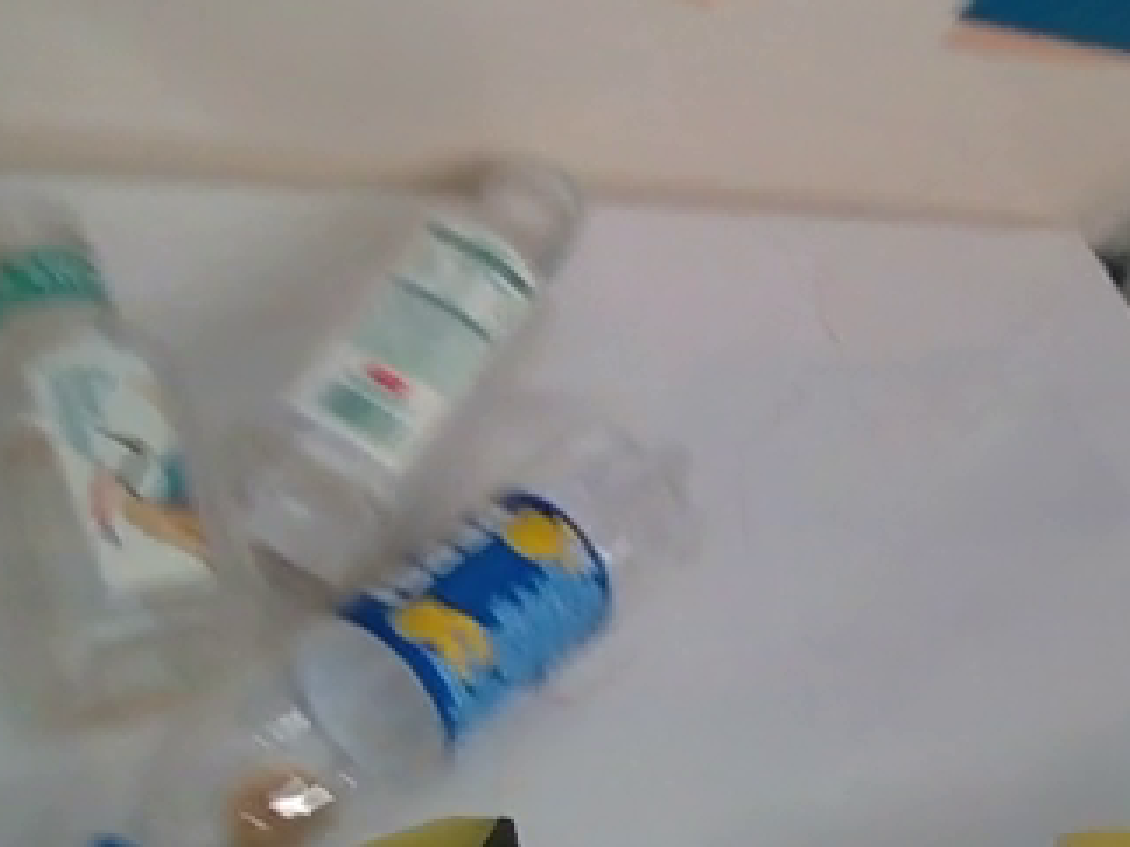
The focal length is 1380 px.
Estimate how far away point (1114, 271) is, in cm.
87.9
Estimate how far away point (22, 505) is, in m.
0.358
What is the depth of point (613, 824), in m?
0.436
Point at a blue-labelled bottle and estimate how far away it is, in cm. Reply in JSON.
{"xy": [383, 684], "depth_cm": 36.7}
